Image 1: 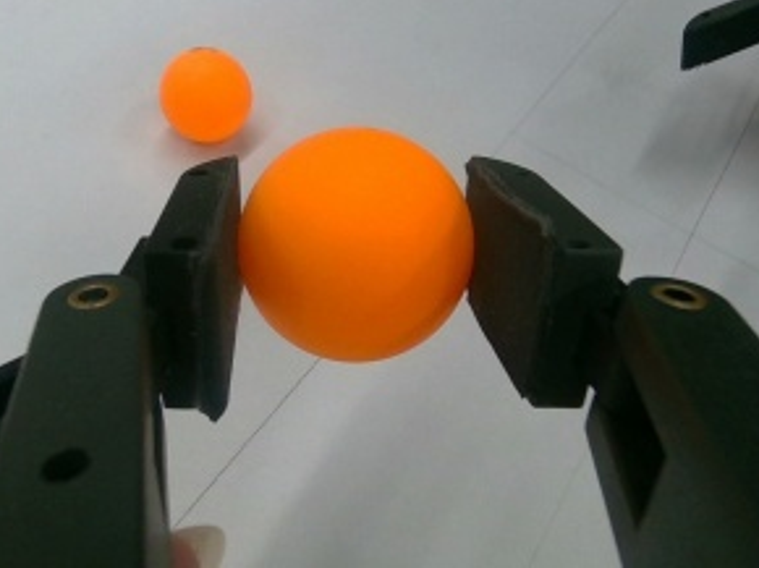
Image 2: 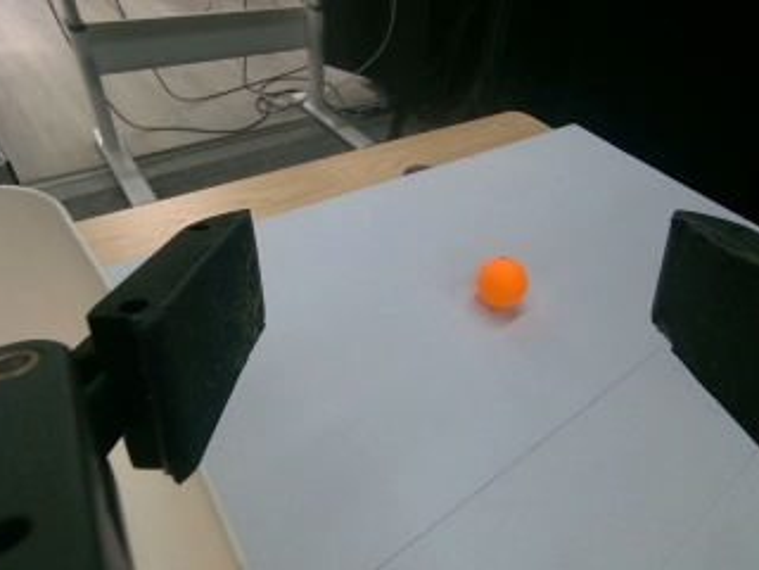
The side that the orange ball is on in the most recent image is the right.
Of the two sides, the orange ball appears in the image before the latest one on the left.
